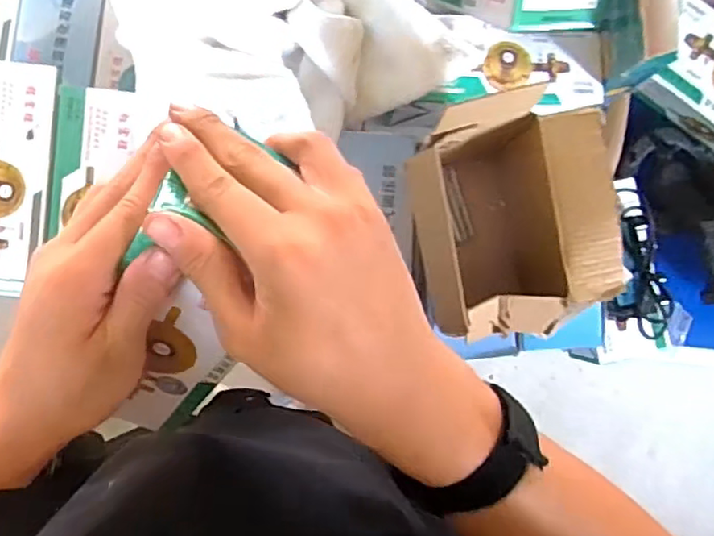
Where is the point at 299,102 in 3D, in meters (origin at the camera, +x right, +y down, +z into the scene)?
(-0.046, -0.129, 0.488)

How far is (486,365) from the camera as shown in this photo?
146.9cm

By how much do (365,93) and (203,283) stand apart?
32.2cm

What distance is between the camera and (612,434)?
5.137ft

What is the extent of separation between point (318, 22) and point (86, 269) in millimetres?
294

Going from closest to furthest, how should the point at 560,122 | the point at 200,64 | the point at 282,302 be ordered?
the point at 282,302
the point at 560,122
the point at 200,64

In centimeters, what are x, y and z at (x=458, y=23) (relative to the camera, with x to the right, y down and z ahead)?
(8.4, -20.5, 53.5)

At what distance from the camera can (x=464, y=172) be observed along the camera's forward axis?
0.535 m

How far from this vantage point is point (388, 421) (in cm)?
26.3

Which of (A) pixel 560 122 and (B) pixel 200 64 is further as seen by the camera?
(B) pixel 200 64

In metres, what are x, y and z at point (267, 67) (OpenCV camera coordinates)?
(-0.071, -0.156, 0.485)

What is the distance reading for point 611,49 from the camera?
0.543 meters

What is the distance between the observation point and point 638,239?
0.608 meters

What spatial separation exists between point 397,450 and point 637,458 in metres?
1.517

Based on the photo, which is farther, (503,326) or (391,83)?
(391,83)

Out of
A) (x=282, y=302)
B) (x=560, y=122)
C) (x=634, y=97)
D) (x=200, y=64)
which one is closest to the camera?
(x=282, y=302)

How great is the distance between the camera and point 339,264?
0.238m

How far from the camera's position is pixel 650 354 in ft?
4.991

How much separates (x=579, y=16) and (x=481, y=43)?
0.079m

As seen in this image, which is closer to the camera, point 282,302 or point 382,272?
point 282,302

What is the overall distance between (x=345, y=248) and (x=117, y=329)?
111 mm

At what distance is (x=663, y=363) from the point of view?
1509 mm

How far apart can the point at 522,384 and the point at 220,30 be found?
124.3 cm
